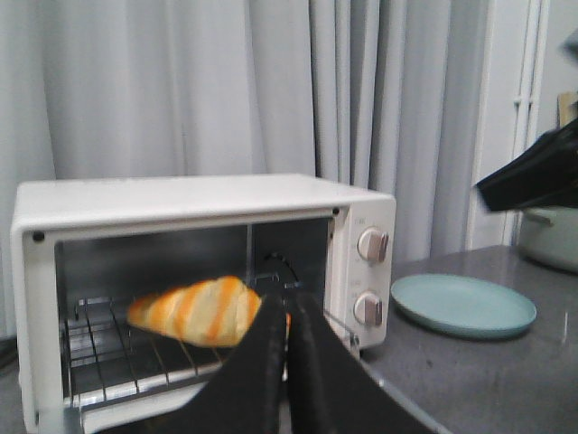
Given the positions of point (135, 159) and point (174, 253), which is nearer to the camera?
point (174, 253)

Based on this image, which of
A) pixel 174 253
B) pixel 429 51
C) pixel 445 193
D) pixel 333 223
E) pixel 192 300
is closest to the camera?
pixel 192 300

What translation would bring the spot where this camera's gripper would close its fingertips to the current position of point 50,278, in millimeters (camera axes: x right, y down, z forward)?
(-175, 25, 212)

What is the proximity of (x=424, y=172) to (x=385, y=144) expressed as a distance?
13.0cm

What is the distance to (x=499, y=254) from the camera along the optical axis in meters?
0.961

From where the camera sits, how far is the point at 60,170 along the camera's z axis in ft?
1.962

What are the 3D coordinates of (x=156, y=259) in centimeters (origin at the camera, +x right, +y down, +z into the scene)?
(-16.7, 7.6, 56.2)

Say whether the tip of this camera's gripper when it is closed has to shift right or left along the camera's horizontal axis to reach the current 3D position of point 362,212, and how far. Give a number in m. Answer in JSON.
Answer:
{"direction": "right", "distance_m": 0.074}

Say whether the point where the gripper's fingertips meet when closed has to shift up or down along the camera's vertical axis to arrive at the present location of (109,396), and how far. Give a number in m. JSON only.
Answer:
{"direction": "down", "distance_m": 0.126}

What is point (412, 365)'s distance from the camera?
1.702 feet

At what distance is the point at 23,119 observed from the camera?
555 mm

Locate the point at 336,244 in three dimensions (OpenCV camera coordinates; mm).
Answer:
(48, 47, 458)

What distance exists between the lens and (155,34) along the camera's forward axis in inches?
25.46

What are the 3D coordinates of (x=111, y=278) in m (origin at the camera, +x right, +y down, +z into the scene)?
(-0.214, 0.095, 0.540)

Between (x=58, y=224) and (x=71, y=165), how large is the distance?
31.1cm

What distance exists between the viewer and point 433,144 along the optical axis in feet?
3.006

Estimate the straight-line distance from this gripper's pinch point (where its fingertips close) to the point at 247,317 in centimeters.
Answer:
28.1

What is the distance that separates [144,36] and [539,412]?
0.658 meters

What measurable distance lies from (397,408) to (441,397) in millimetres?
454

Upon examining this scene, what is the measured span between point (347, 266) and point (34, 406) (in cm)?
28.9

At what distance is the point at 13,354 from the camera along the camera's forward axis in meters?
0.532

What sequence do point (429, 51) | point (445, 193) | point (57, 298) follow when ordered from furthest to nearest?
point (445, 193) → point (429, 51) → point (57, 298)

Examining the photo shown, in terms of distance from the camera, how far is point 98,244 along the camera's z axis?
522 millimetres

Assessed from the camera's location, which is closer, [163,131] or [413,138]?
[163,131]

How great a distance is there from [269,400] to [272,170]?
69.3cm

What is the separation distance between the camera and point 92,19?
0.595 m
